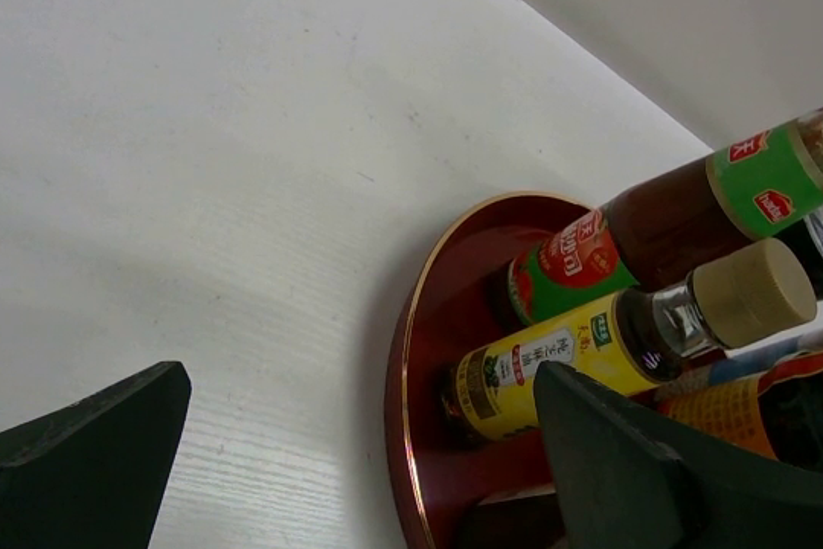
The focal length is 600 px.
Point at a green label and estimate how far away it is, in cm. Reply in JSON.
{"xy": [765, 182], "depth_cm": 22.3}
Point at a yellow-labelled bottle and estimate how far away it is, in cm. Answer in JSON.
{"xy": [630, 339], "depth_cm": 20.6}
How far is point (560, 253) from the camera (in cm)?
29.1
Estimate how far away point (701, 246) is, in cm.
24.4
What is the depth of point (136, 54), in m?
0.265
